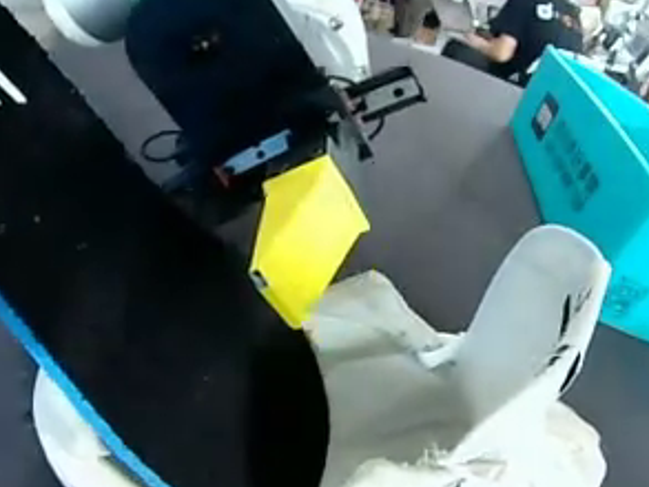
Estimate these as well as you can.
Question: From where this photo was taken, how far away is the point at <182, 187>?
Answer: About 7.8 in

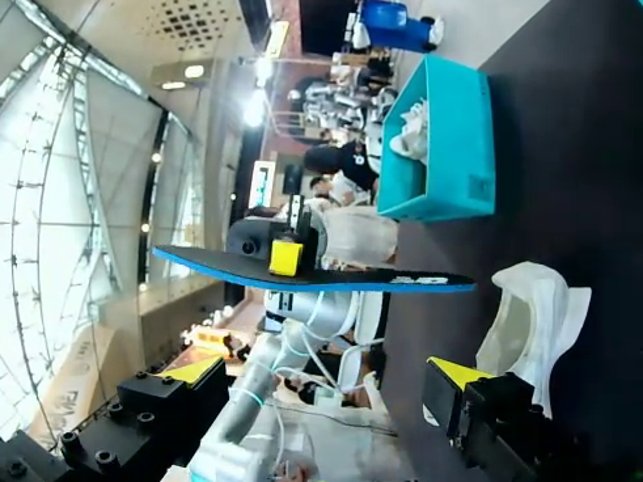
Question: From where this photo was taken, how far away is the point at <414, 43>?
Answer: About 92.3 in

